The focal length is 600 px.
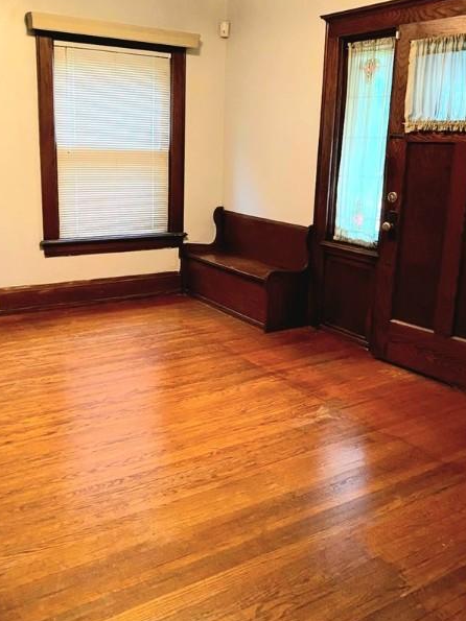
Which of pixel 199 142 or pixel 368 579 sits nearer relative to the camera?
pixel 368 579

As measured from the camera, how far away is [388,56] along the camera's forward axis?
3822 mm

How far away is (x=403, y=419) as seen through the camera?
125 inches

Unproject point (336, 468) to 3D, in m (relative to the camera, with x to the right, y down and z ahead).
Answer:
(0.46, 0.70, 2.69)

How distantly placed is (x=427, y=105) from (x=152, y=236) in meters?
2.64

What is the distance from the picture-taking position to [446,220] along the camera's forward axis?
346 centimetres

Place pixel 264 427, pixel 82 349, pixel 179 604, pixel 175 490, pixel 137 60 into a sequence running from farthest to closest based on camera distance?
pixel 137 60 > pixel 82 349 > pixel 264 427 > pixel 175 490 > pixel 179 604

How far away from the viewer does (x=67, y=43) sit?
14.8 ft

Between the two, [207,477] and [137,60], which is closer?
[207,477]

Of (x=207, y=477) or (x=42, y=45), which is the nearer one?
(x=207, y=477)

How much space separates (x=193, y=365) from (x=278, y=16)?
284cm

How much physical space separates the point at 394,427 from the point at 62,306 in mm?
2943

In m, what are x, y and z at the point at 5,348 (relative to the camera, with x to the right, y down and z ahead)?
(-1.51, 0.25, 3.98)

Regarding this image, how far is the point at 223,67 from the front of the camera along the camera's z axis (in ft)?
17.4

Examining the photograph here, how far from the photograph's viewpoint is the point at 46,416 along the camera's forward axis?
121 inches

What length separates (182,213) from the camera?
5.40 metres

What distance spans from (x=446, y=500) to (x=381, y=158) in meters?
2.31

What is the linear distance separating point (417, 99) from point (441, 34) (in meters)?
0.36

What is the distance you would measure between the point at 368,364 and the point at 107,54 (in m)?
3.12

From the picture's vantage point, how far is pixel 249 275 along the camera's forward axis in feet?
15.1

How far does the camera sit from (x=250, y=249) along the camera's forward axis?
5.20m

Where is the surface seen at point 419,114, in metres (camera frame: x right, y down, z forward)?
(1.09, -1.15, 3.49)

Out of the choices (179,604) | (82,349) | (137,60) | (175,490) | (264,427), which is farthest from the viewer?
(137,60)
